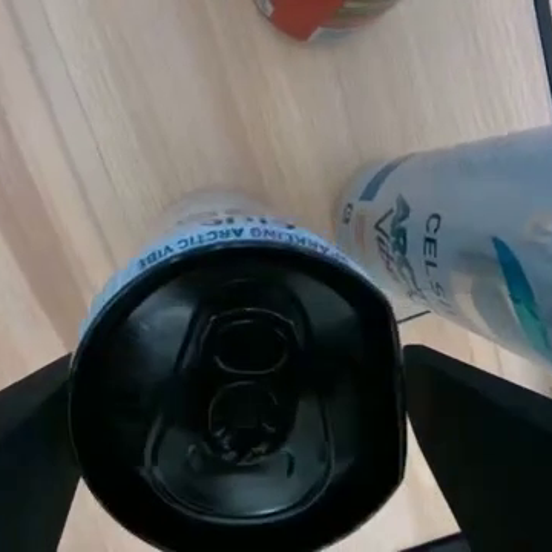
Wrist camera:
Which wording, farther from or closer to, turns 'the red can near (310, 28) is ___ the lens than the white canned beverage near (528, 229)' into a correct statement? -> farther from
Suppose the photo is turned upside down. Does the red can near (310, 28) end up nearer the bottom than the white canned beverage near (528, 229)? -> yes
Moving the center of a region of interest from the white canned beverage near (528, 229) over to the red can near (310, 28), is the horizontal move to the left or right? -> left
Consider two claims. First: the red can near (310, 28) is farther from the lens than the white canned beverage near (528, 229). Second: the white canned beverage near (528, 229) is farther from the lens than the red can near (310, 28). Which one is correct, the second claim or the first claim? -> the first claim
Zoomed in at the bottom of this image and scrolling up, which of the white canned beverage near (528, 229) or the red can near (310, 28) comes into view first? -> the white canned beverage
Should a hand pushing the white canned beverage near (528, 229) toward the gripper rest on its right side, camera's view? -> yes
